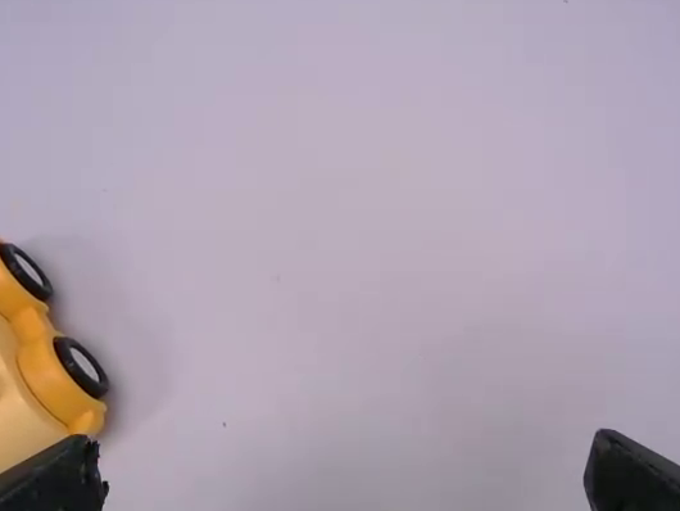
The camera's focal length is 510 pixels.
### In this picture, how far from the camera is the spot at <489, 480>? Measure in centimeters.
roughly 18.2 cm

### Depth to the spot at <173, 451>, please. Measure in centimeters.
roughly 18.6 cm

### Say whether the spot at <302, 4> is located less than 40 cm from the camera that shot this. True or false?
true

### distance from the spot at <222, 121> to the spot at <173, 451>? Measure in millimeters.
roughly 150 mm

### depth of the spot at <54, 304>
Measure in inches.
roughly 8.2 in

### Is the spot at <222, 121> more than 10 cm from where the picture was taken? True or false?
true

